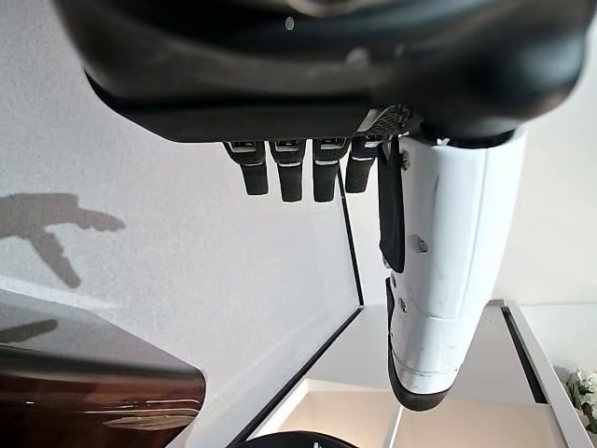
[request] Distance of the spot at pixel (244,273) relative to the spot at pixel (57,30) in cm?
[reply] 60 centimetres.
[request] Distance of the spot at pixel (576,312) relative to the spot at pixel (513,423) in cm?
[reply] 68 centimetres.
[request] Distance of the spot at pixel (100,105) relative to the spot at pixel (465,424) in cm?
[reply] 94 centimetres.
[request] Is the spot at pixel (57,30) less than 20 centimetres out from the lens? Write 1 for yes and 0 for no.
[reply] 0
